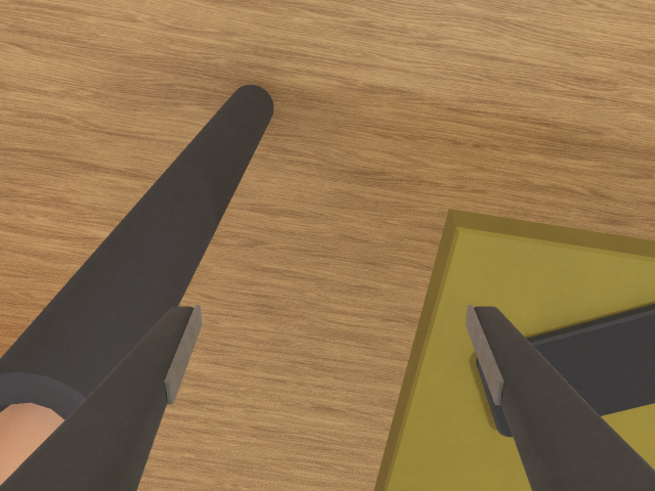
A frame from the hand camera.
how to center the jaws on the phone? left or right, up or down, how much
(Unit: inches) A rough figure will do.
right 6 inches and down 5 inches
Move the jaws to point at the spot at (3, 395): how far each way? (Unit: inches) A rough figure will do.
left 8 inches and down 6 inches
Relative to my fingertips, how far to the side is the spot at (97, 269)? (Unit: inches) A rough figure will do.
left 7 inches
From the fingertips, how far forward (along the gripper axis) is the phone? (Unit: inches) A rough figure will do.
6 inches
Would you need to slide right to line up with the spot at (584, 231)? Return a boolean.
true
